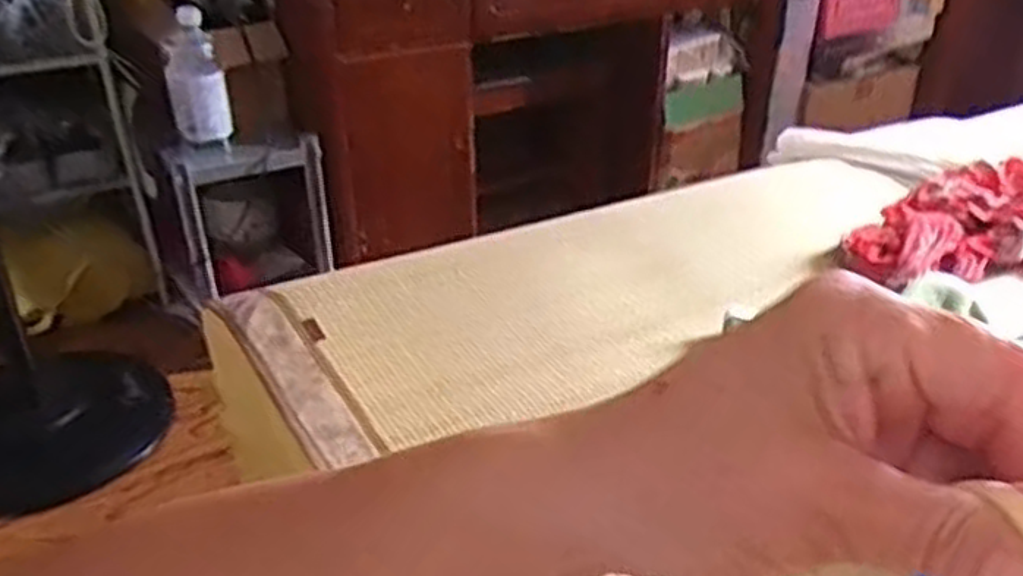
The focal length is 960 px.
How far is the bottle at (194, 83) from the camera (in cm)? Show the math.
Edges: (182, 5), (207, 144)
True size ≈ 21.3 cm
Size in the image = sqrt((207 - 182)^2 + (144 - 5)^2) = 141 px
Distance = focal length * true size / size in the image = 960 * 21.3 / 141 = 145.0 cm
